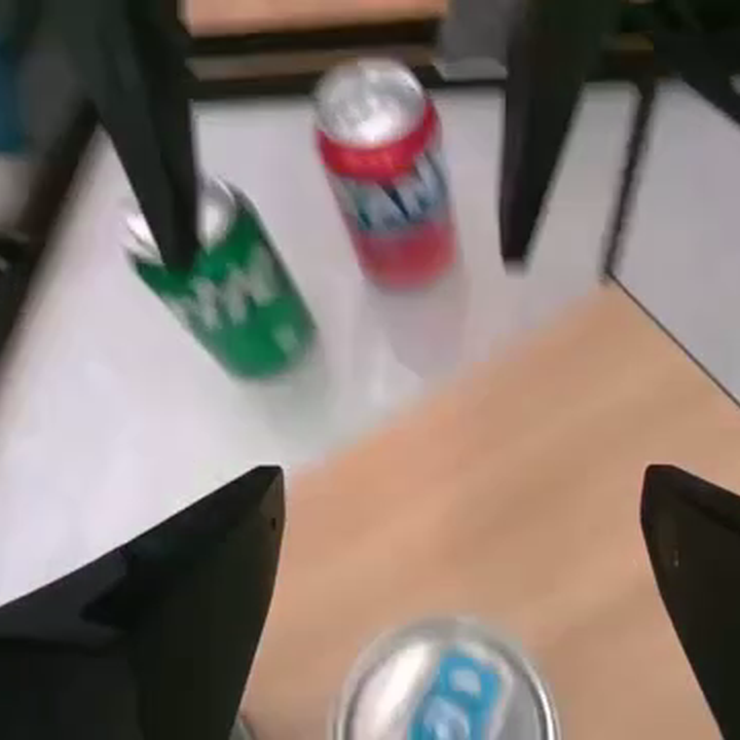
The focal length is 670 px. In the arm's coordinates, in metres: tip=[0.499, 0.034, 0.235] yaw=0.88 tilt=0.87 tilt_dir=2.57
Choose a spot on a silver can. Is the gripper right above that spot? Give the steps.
Silver can: at (432, 689)
Where the gripper would land: (493, 663)
Offset right in the image: about -0.012 m
Offset up in the image: about -0.024 m
Image right, in the arm's axes = (cos(yaw), sin(yaw)) = (cos(0.88), sin(0.88)) = (0.637, 0.771)
Image up, in the arm's axes = (-sin(yaw), cos(yaw)) = (-0.771, 0.637)
Move = offset right * image right + offset up * image up = -0.012 * (0.637, 0.771) + (-0.024) * (-0.771, 0.637) = (0.011, -0.025) m
Target = tip + move = (0.499, 0.034) + (0.011, -0.025) = (0.510, 0.009) m
Length of the move = sqrt(0.011^2 + (-0.025)^2) = 0.027 m
Lined up (within 0.02 m)? 0.027 >= 0.02, so no
